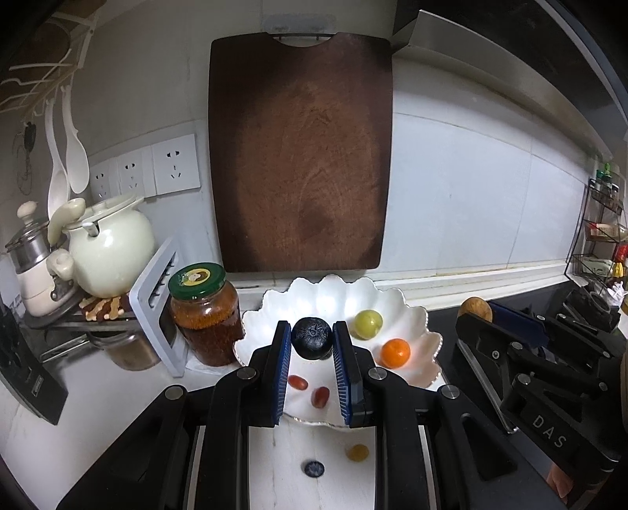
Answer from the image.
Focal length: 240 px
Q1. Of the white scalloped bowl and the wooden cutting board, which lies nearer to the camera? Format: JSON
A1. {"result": "wooden cutting board"}

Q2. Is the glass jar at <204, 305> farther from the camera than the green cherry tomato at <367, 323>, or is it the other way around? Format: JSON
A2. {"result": "green cherry tomato"}

